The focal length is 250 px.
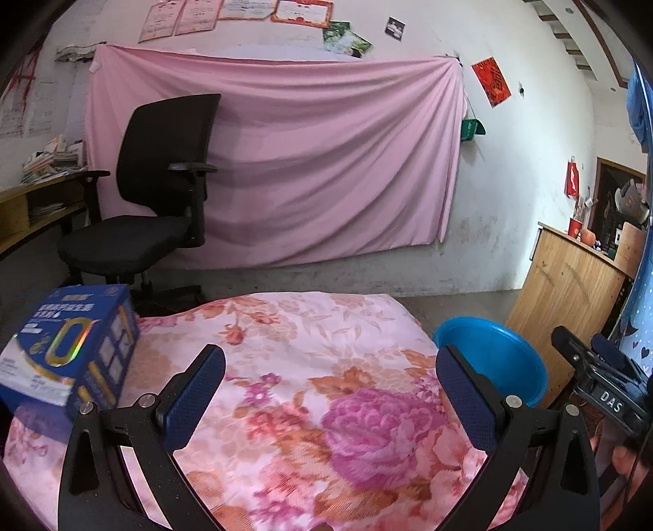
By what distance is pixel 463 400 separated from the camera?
2.95 inches

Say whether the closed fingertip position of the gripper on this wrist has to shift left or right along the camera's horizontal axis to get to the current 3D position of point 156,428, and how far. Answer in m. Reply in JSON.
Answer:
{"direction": "left", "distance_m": 0.050}

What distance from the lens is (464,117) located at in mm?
1009

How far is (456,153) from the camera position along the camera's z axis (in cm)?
109.1

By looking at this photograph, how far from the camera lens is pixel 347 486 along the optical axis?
13.8 centimetres

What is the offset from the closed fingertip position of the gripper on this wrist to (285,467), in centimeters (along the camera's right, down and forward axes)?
(-3.3, 11.3, 2.0)

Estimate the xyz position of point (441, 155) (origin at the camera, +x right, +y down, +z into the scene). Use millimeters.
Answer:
(585, -619, 1092)

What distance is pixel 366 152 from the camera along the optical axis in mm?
1037

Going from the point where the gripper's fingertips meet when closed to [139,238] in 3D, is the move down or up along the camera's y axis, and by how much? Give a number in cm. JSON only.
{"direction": "up", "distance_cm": 13.5}

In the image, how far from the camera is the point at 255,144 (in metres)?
0.893

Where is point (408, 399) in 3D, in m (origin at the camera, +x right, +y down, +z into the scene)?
(0.086, 0.132, 0.236)

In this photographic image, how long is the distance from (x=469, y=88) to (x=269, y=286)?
164.3 cm

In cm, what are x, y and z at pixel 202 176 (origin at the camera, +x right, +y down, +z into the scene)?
(-36.5, -28.8, 62.4)

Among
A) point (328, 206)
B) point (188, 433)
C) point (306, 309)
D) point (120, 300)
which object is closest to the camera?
point (188, 433)

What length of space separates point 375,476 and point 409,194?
1.188 metres

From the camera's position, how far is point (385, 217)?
1.165 metres

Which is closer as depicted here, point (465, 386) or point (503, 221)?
point (465, 386)

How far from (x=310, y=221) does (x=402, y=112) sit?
2.297ft

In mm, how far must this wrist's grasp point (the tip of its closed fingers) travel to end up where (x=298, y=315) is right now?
249

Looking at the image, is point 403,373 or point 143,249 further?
point 143,249

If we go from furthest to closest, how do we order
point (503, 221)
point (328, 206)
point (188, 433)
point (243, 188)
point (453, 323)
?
1. point (503, 221)
2. point (328, 206)
3. point (243, 188)
4. point (453, 323)
5. point (188, 433)

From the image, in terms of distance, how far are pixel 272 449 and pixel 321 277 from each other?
115.7 cm

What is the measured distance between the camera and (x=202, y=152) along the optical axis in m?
0.693

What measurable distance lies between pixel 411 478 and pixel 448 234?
1.492 metres

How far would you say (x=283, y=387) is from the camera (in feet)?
0.766

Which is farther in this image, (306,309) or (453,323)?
(453,323)

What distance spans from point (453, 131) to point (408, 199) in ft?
1.563
